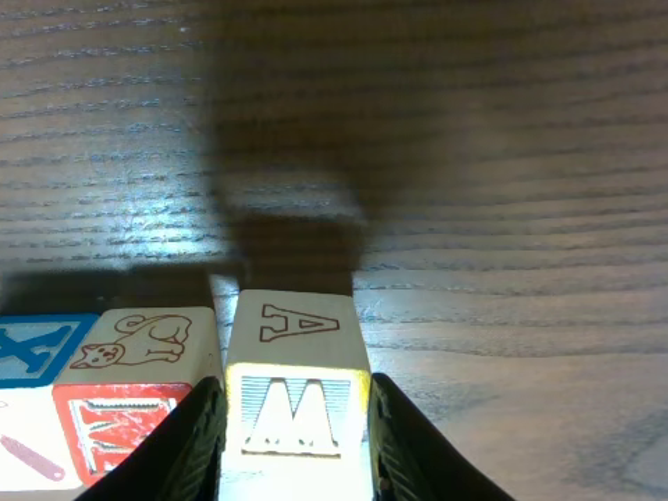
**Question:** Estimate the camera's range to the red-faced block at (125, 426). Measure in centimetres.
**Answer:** 9.3 cm

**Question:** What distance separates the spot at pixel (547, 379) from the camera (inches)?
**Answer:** 5.4 in

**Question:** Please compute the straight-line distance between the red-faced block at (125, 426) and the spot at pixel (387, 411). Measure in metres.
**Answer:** 0.056 m

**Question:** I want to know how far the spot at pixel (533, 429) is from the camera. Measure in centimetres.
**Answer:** 14.4 cm

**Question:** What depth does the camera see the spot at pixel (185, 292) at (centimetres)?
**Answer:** 11.5 cm

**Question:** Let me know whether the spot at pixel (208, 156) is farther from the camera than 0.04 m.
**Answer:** yes

